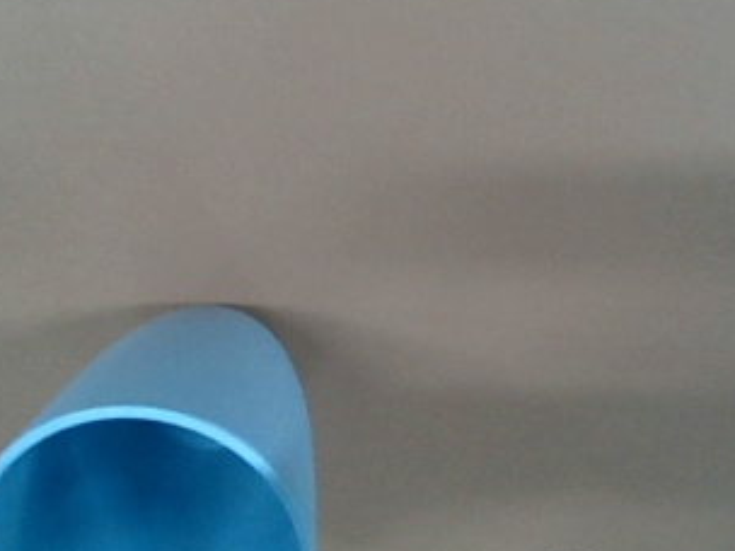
From this vantage point, how far off is the point at (136,165) in inches? Leave out the unit. Answer: 11.2
How far away from the viewer does the point at (728,25) sit in inches? Leave out the unit. Answer: 10.8
What's the z-distance of the point at (407,211) from the camera in inches? Leave out the unit. Answer: 11.4
I need to know: is the point at (378,201) over 8 inches from the camera? Answer: yes
Quick check: how far is the point at (136,165) from the point at (407,211) in inches? Leave out the unit. Answer: 3.3
Distance between the point at (221,511) and the point at (441,457) please
Report lengths in inches. Leave out the unit. Answer: 3.1
How far back from the lens is the point at (441,457) in inches? Leave out the unit. Answer: 12.4
Give an estimate of the distance between the point at (378,201) and the point at (728,25). Report lengths in inches. Leave out the unit. Answer: 4.5
